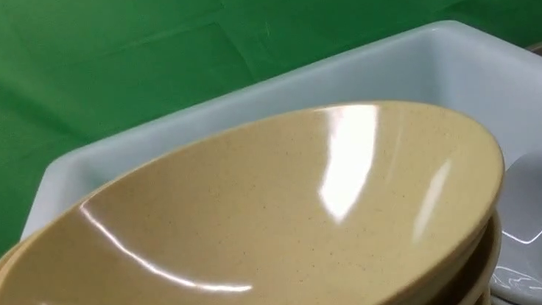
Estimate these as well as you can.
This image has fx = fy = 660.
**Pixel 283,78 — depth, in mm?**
Its depth is about 618 millimetres.

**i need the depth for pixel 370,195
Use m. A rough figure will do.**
It's about 0.33 metres away.

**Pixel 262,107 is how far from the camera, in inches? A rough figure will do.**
Estimated at 24 inches.

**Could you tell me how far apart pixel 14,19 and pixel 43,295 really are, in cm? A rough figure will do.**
They're about 38 centimetres apart.

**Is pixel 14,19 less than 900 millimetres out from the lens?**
yep

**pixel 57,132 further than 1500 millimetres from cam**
nope

